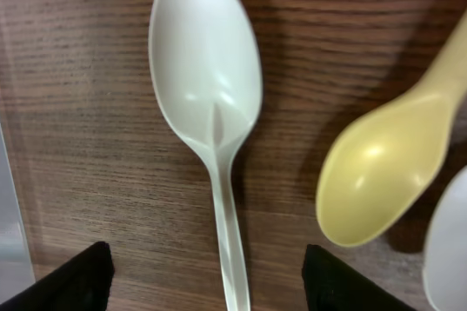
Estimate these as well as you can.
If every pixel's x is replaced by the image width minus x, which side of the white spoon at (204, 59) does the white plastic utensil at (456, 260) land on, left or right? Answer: left
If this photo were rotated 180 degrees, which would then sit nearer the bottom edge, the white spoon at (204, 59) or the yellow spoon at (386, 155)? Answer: the white spoon
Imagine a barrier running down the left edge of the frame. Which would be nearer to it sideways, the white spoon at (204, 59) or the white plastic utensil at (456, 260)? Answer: the white spoon
